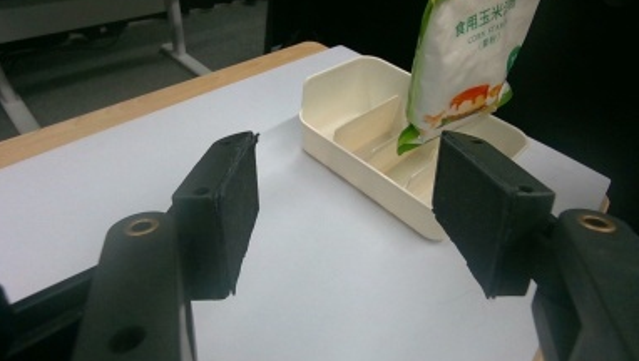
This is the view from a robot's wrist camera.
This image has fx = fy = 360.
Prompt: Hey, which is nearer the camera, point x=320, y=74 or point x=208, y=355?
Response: Point x=208, y=355.

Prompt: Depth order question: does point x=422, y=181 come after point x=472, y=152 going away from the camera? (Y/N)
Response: Y.

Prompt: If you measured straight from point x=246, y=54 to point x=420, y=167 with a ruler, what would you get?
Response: 180.8 cm.

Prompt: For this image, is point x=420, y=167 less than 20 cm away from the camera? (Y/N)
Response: N.

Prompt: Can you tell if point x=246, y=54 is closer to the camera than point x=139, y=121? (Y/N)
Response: N.

